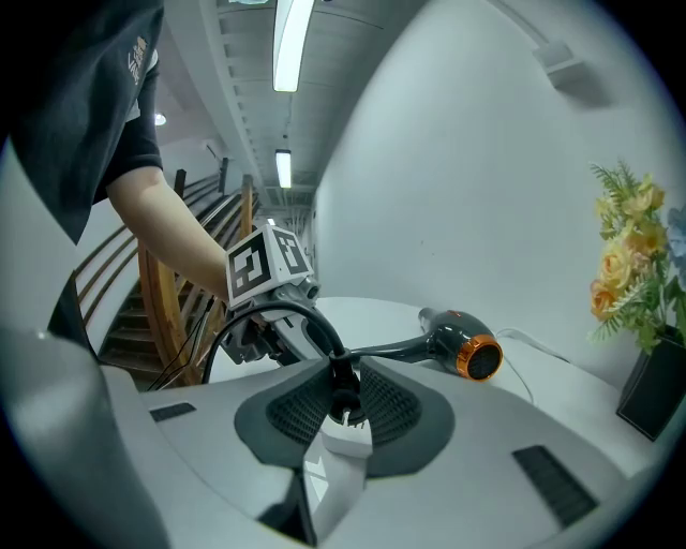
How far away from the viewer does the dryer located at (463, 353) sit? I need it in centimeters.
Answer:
15.7 centimetres
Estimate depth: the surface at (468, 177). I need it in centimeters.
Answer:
34.8 centimetres
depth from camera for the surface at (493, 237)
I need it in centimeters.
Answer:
30.9 centimetres
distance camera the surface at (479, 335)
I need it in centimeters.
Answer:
15.6 centimetres
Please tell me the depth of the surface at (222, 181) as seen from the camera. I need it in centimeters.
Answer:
365.6 centimetres
